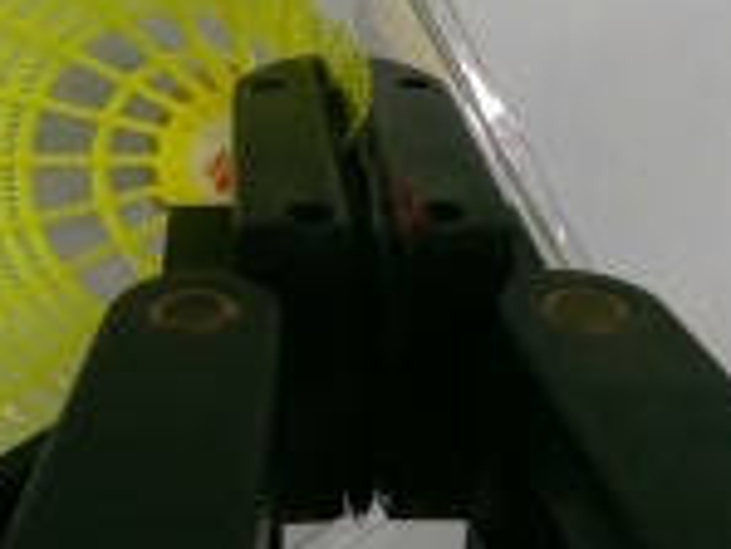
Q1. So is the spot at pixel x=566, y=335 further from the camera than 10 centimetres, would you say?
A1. No.

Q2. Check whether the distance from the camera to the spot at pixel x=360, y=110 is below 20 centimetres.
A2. Yes.

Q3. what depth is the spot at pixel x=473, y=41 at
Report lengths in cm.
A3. 18.5 centimetres.

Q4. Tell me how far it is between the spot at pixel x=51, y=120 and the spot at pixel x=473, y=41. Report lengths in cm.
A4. 7.5 centimetres.

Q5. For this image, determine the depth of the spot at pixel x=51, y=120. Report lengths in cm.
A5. 15.1 centimetres.

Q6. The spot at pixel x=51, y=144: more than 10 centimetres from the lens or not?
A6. Yes.

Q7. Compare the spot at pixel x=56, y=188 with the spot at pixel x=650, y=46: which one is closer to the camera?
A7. The spot at pixel x=56, y=188.

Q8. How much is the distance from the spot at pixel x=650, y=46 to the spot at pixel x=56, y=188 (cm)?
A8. 11.1 centimetres.

